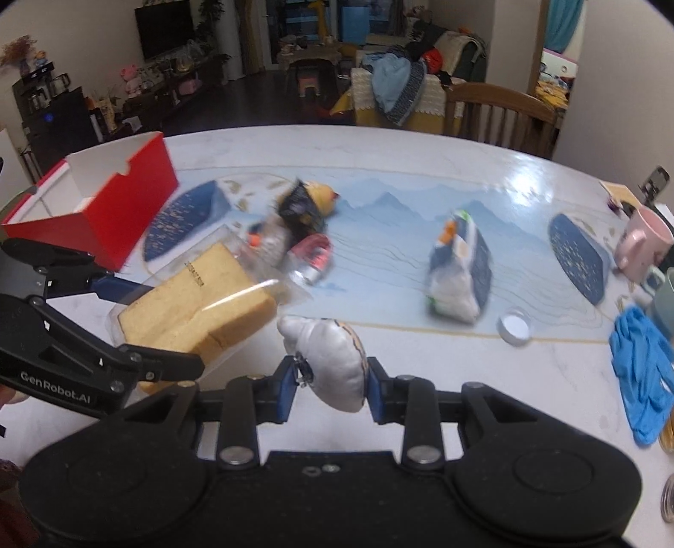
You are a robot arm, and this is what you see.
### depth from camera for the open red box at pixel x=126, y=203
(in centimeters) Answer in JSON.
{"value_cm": 36.4}

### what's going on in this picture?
a black gripper holds a small whitish object over a table with a mountain design, while another gripper at the left is by a bag of bread, with a red box and other small items around.

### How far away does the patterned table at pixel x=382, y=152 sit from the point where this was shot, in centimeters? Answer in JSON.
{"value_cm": 54.0}

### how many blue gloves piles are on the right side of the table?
there's one bunch of blue glove material there.

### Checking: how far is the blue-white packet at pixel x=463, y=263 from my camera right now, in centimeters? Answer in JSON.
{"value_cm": 25.9}

